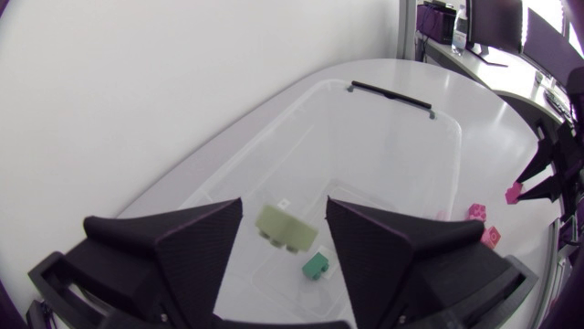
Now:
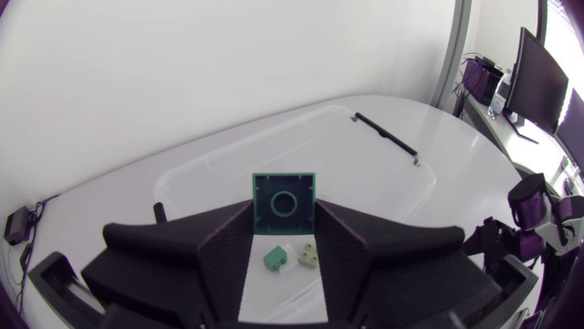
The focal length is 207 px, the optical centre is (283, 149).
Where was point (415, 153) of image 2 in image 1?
[430, 107]
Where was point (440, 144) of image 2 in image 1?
[422, 93]
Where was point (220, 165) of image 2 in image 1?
[223, 191]
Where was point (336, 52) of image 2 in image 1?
[292, 30]
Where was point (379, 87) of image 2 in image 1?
[341, 55]
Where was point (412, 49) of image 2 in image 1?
[363, 10]
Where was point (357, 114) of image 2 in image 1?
[353, 83]
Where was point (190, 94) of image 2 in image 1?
[152, 119]
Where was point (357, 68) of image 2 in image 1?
[316, 42]
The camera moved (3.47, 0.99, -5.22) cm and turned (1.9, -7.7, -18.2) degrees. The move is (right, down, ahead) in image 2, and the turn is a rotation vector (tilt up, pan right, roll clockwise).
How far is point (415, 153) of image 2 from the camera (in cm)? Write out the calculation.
Match in image 1: (430, 107)
Lens distortion: too large to triangulate
Depth ≈ 21.7 cm
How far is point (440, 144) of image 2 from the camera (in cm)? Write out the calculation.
Match in image 1: (422, 93)
Lens distortion: too large to triangulate
Depth ≈ 49.7 cm
